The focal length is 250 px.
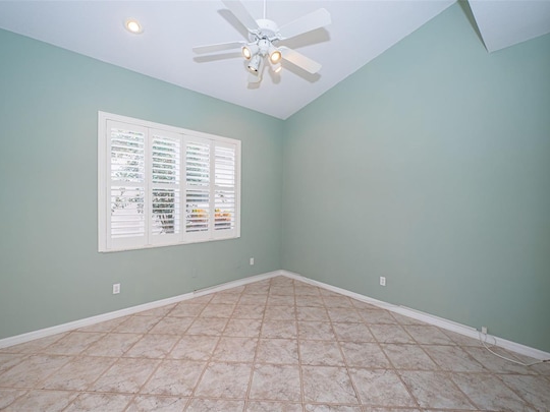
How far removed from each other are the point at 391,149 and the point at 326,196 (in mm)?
1205

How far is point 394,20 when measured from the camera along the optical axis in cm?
285

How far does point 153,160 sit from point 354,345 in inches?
125

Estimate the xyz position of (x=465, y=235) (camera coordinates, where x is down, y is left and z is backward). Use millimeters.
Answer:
(322, -2075, -2700)

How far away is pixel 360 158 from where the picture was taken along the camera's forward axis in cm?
363

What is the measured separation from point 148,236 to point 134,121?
1445 mm

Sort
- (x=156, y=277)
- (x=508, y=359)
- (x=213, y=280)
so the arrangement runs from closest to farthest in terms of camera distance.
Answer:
1. (x=508, y=359)
2. (x=156, y=277)
3. (x=213, y=280)

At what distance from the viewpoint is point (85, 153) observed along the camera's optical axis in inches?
107

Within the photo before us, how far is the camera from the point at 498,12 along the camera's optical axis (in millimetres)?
2139

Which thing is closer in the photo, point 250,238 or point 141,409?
point 141,409

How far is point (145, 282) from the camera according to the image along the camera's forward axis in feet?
10.4

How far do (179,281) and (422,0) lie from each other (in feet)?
14.6

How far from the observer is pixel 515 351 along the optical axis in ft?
7.74

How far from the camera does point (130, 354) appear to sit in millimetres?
2280

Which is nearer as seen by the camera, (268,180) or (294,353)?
(294,353)

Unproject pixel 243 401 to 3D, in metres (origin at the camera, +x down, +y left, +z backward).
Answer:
(1.39, 0.22, -1.76)

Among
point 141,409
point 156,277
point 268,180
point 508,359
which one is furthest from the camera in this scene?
point 268,180

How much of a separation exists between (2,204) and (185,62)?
2404mm

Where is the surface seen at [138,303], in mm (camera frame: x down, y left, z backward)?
(1243, 1742, -3130)

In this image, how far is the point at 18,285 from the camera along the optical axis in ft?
7.89

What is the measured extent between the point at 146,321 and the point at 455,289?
11.7 feet

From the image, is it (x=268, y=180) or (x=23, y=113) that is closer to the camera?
(x=23, y=113)

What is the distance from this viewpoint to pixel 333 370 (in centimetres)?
210
